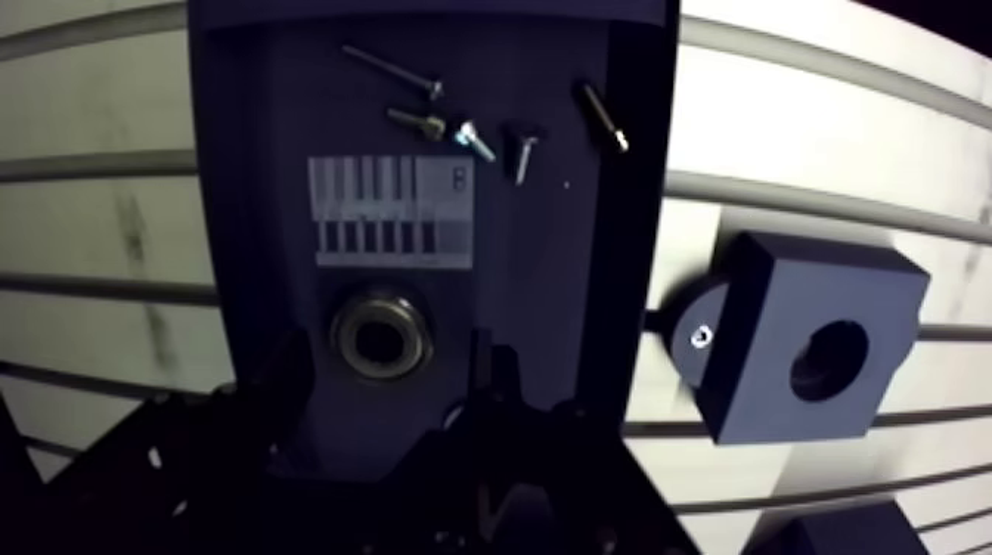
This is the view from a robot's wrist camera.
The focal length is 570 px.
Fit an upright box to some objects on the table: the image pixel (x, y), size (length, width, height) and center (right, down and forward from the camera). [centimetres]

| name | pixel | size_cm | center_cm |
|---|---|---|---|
| dark square block | [812, 335] | [8.2, 7.4, 2.6] | [11.7, 2.1, 18.5] |

